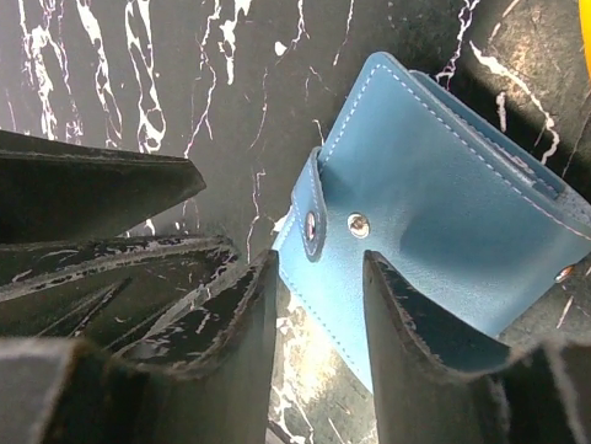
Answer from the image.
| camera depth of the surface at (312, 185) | 15 centimeters. |
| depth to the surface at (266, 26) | 19 centimeters. |
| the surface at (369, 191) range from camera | 15 centimeters. |
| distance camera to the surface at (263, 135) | 21 centimeters. |
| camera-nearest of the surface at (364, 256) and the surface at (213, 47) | The surface at (364, 256). |
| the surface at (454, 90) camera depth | 14 centimeters. |
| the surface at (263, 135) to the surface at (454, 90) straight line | 9 centimeters. |
